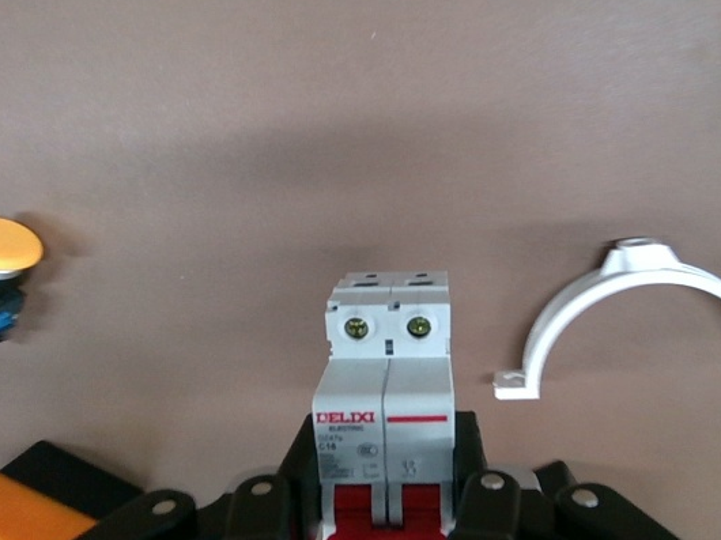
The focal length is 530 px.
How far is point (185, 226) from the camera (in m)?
0.281
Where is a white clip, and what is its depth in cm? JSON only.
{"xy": [641, 260], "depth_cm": 24.4}
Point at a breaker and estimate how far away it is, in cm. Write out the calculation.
Location: (384, 403)
Edges: (314, 421), (453, 421)
Apparent span = 453 - 314 = 139 px
True span ≈ 3.5 cm
Depth = focal length · true span / apparent span = 530 · 3.5 / 139 = 13.3 cm
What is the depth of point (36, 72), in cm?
26.7
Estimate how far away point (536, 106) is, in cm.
24.5
